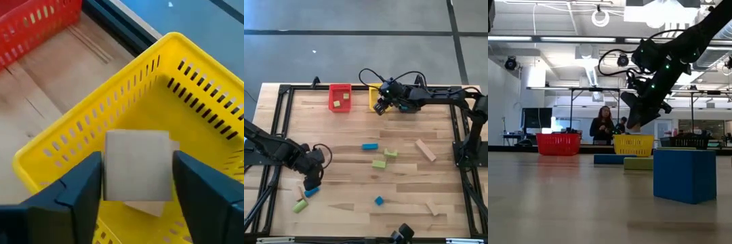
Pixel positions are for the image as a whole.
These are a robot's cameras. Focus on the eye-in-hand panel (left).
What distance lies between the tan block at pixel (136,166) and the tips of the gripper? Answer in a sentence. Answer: The separation between the fingertips and the tan block at pixel (136,166) measures 0.5in.
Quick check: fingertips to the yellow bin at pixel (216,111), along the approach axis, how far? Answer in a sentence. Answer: The forward distance from the fingertips along the approach axis to the yellow bin at pixel (216,111) is 3.2in.
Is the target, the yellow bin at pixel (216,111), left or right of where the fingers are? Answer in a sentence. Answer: To reach the yellow bin at pixel (216,111), the hand has to go right.
